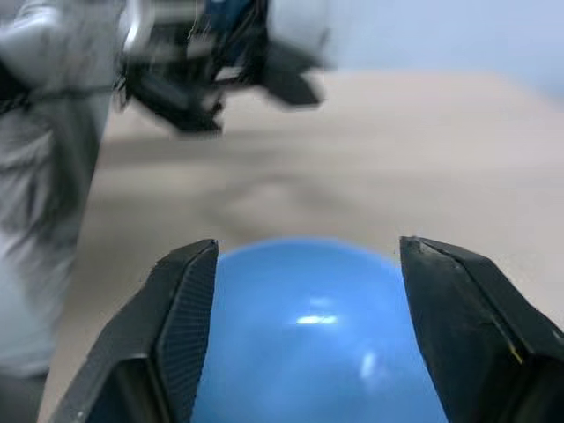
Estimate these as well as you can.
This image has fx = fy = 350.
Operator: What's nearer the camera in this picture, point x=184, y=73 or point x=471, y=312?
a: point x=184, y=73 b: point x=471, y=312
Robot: b: point x=471, y=312
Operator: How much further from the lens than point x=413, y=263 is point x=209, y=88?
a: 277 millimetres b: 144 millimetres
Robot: b: 144 millimetres
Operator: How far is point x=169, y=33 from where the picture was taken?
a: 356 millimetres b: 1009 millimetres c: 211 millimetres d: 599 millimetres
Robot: c: 211 millimetres
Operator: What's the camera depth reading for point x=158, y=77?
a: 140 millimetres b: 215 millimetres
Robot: b: 215 millimetres
